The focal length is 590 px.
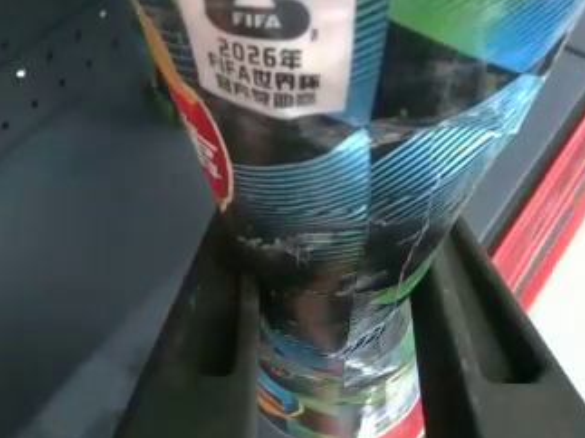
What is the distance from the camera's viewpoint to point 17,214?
0.37 m

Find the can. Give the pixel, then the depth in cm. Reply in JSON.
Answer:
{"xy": [337, 171], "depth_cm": 6.4}

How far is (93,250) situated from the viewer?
13.96 inches

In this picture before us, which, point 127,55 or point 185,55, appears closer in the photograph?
point 185,55

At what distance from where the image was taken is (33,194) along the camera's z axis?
380mm

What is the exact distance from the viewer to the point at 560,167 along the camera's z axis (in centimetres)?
40.3

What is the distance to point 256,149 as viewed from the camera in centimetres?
6.4

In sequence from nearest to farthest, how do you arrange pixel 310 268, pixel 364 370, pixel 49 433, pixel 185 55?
1. pixel 185 55
2. pixel 310 268
3. pixel 364 370
4. pixel 49 433

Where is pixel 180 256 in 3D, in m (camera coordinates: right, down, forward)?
(-0.066, 0.022, 0.347)

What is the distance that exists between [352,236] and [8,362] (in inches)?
11.78

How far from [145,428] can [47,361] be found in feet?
0.90

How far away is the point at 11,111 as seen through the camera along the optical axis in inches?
15.20

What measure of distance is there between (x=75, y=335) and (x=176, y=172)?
0.400ft

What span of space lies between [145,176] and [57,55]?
0.10m

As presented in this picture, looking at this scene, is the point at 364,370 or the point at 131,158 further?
the point at 131,158

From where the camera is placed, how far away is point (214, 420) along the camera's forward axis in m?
0.07

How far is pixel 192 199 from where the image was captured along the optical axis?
372 millimetres

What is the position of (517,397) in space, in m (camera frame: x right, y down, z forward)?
(0.028, 0.022, 0.074)
